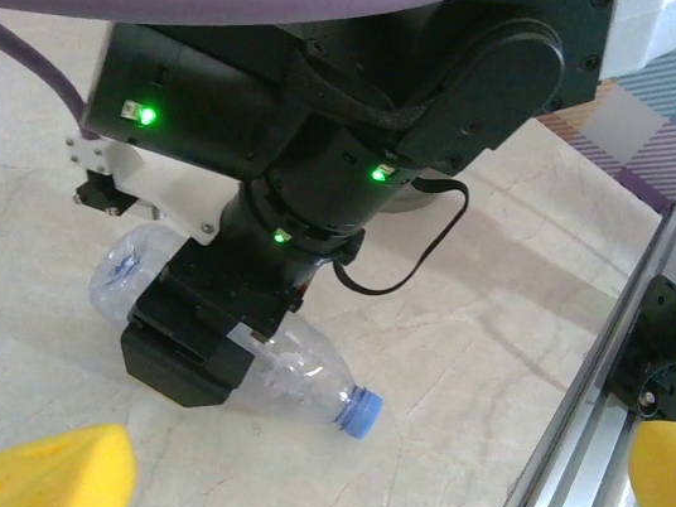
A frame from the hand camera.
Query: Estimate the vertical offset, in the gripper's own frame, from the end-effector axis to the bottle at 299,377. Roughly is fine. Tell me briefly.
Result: The gripper should go 0.14 metres down.
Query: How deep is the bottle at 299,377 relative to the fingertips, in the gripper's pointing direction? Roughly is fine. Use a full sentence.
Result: The approach depth from the fingertips to the bottle at 299,377 is about 0.19 metres.
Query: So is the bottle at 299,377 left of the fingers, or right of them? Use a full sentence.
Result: The side of the gripper that the bottle at 299,377 is on is the left.
